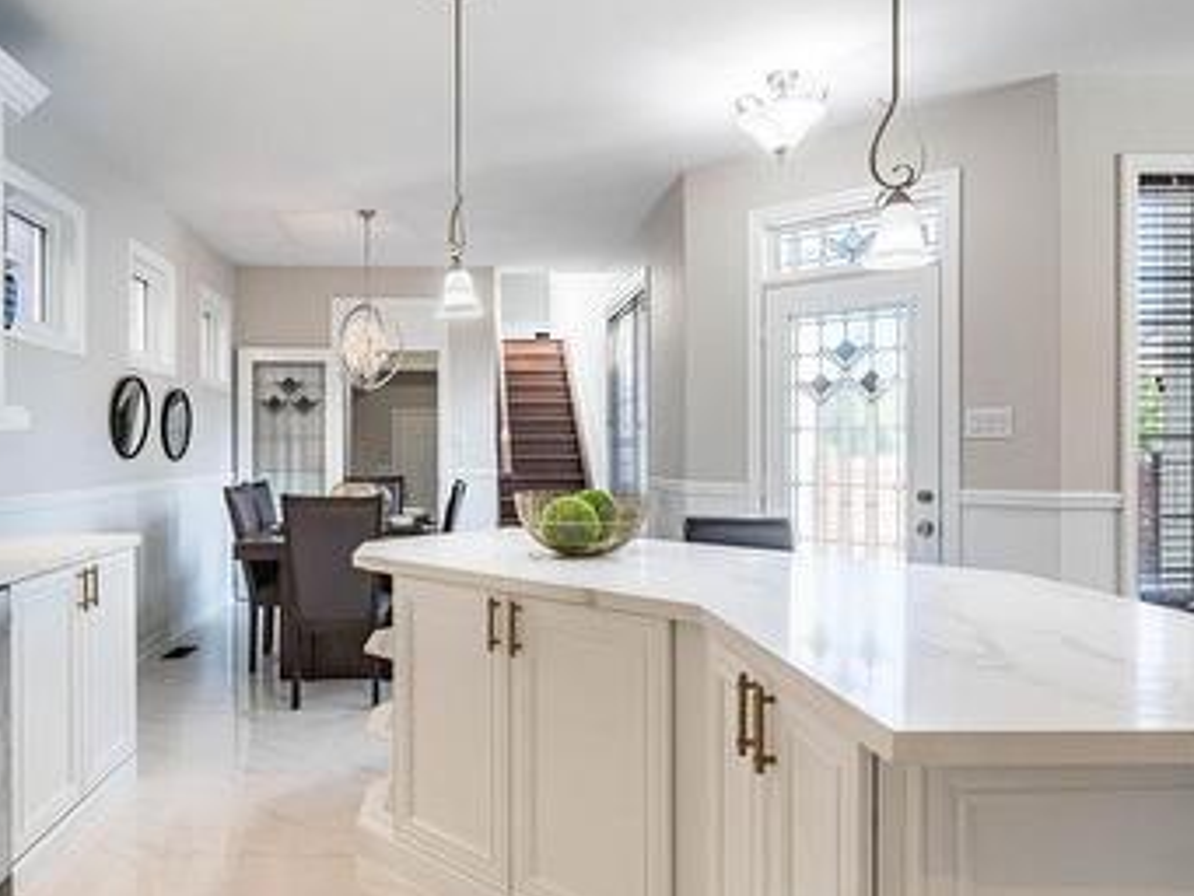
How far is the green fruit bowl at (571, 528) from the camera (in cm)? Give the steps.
Edges: (520, 522), (642, 520)
Real size ≈ 33.0 cm
Size in the image = √((642 - 520)² + (522 - 520)²) = 122 px
Focal length ≈ 900 px
Depth = focal length · real size / size in the image = 900 · 33.0 / 122 = 243.4 cm
